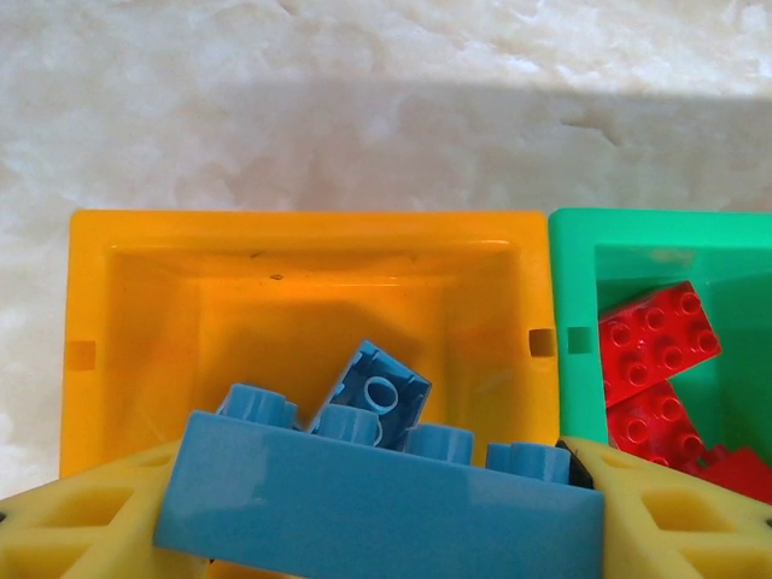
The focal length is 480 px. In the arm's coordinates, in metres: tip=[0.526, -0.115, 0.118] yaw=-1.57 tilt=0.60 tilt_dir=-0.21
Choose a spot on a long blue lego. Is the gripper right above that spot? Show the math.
Long blue lego: pixel (373, 501)
Going straight down, the gripper lands at: (382, 466)
Offset right in the image ≈ -0.004 m
Offset up in the image ≈ 0.000 m
Image right, in the arm's axes = (cos(yaw), sin(yaw)) = (cos(-1.57), sin(-1.57)) = (0.001, -1.000)
Image up, in the arm's axes = (-sin(yaw), cos(yaw)) = (1.000, 0.001)
Move = offset right × image right + offset up × image up = -0.004 × (0.001, -1.000) + 0.000 × (1.000, 0.001) = (0.000, 0.004) m
Goal = tip + move = (0.526, -0.115) + (0.000, 0.004) = (0.526, -0.111) m
Distance to move = √(0.000² + 0.004²) = 0.004 m
Lined up (within 0.02 m)? 0.004 < 0.02, so yes
